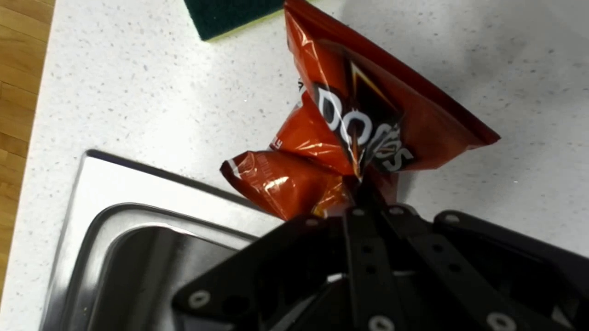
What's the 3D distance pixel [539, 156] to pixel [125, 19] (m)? 0.336 meters
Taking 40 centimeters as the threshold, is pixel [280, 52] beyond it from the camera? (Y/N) N
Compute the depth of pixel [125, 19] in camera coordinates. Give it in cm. Around 24.5 centimeters.
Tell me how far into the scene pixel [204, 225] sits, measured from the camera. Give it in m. The camera is 0.292 meters from pixel [204, 225].
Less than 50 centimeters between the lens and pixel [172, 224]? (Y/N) Y
